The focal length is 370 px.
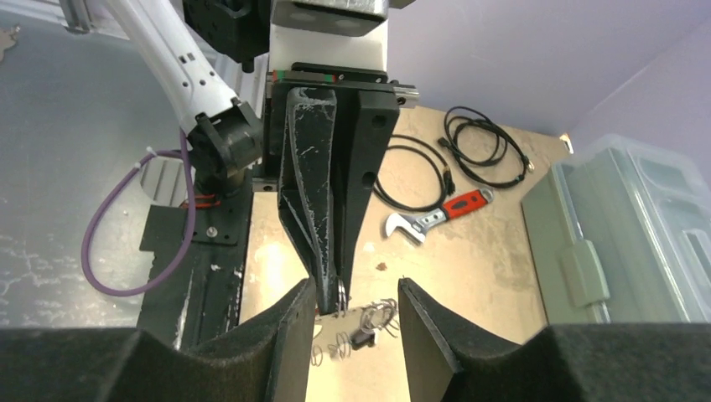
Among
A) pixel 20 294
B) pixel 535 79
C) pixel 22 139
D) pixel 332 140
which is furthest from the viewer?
pixel 535 79

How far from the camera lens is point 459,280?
595 millimetres

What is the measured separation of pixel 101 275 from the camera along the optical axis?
0.430 meters

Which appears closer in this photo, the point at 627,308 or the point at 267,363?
the point at 267,363

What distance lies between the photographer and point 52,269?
1.370 feet

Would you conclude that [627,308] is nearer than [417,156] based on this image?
Yes

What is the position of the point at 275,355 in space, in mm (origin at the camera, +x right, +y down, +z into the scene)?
(-17, 30, 72)

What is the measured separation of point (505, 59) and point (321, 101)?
2.200 feet

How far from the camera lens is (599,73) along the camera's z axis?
2.494 ft

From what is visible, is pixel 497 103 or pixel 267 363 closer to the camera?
pixel 267 363

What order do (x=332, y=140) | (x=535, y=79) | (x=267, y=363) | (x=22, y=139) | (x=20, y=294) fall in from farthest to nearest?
(x=535, y=79) → (x=22, y=139) → (x=20, y=294) → (x=332, y=140) → (x=267, y=363)

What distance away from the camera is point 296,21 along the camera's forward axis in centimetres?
15.9

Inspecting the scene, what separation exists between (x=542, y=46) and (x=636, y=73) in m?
0.248

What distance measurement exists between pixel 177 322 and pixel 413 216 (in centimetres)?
38.5

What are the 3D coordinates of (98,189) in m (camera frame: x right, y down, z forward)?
(-0.350, -0.020, 0.478)

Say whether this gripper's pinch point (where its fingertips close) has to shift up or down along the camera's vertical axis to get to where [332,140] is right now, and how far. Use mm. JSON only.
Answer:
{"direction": "up", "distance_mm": 69}

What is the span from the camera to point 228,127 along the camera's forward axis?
423 millimetres

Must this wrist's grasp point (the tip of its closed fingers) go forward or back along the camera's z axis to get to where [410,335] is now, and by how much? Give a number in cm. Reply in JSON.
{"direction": "back", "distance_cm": 4.5}

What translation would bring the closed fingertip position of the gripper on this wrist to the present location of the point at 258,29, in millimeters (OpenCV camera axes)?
(-72, -162, 114)

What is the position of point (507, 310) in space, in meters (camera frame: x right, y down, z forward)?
(0.240, 0.173, 0.595)

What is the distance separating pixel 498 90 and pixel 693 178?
375 mm

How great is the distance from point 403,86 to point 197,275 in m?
0.390

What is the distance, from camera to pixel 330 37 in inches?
6.67

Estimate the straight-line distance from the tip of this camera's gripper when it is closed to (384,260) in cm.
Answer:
42.7

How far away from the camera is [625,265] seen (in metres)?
0.503

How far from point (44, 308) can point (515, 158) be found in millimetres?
821

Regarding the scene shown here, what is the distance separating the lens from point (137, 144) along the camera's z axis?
0.527m
